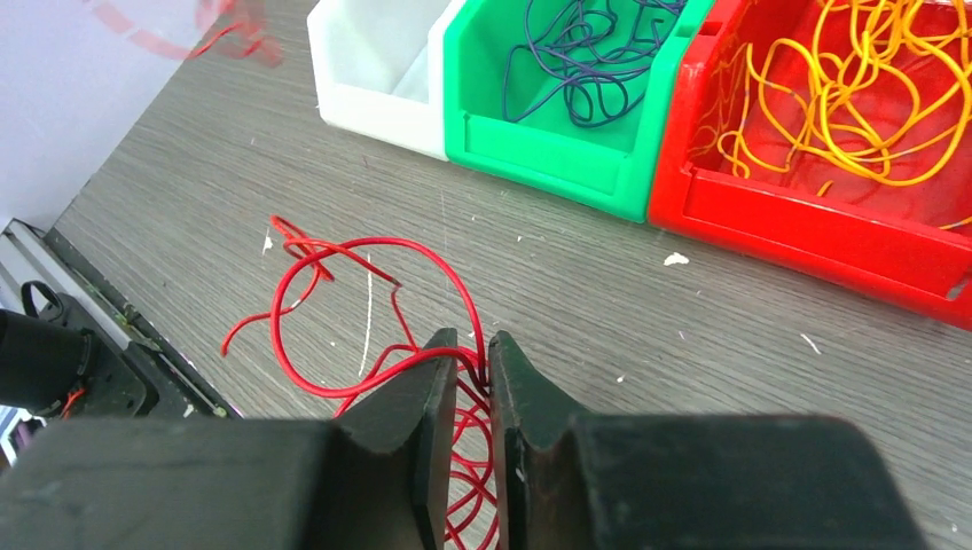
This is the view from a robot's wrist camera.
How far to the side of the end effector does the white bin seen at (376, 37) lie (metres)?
Left: 0.069 m.

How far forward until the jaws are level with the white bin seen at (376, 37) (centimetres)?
27.1 cm.

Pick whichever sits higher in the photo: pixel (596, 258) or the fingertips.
Pixel (596, 258).

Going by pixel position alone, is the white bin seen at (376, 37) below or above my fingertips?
Above.

